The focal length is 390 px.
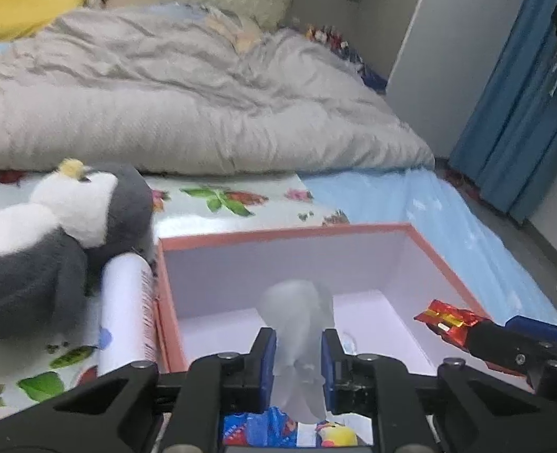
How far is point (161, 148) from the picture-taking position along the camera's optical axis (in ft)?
1.93

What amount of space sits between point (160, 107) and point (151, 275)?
1.017 ft

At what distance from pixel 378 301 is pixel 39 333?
1.410 feet

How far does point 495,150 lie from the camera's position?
2.04 meters

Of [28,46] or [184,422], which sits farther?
[28,46]

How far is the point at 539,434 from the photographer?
0.172 ft

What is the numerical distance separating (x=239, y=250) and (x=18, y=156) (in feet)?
1.30

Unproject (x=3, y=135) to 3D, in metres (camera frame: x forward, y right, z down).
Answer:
(0.485, -0.424, -0.145)

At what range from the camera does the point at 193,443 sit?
6.0cm

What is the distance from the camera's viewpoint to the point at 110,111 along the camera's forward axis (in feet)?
1.87

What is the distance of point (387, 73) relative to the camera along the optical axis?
177.7cm

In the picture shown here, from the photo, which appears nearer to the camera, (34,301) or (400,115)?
(34,301)

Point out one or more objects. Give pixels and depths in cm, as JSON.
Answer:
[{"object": "white spray can", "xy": [126, 316], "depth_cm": 35.5}, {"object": "open pink box", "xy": [301, 235], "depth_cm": 42.1}, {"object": "grey duvet", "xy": [117, 106], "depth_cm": 57.9}, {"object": "soft translucent white tube", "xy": [299, 337], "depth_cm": 14.6}]

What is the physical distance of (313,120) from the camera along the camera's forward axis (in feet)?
2.52

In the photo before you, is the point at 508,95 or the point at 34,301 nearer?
the point at 34,301

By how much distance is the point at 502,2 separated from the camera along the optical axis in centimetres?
161.2

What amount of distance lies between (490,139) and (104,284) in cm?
230.9

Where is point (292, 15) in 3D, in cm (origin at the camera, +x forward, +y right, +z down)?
(180.8, 6.0, -107.9)
